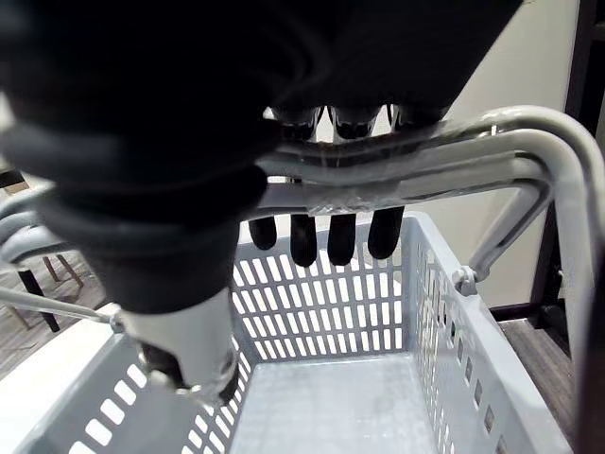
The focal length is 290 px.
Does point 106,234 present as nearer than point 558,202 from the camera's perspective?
Yes

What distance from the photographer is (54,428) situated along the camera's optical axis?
16.9cm

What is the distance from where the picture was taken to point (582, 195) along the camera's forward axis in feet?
0.237

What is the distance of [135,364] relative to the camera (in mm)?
228

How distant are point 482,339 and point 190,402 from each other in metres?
0.253

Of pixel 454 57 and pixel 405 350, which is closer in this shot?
pixel 454 57

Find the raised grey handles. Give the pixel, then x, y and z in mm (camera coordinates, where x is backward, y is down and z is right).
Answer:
(416, 156), at (-79, -23, 34)

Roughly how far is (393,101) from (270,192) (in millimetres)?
40

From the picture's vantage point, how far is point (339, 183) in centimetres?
8.4

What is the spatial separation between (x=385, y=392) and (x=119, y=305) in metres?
0.349

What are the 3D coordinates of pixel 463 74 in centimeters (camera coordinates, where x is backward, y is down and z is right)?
(-6.3, -3.6, 3.8)

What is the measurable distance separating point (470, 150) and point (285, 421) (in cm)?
35.4

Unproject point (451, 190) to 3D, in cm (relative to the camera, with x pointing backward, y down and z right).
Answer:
(-8.3, -1.4, 4.5)

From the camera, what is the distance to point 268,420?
0.337 metres

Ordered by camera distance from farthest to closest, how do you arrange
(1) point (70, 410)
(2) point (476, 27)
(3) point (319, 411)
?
(3) point (319, 411) > (1) point (70, 410) > (2) point (476, 27)

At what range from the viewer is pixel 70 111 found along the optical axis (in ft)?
0.145

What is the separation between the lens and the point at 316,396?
350 millimetres

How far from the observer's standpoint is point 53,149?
4.7cm
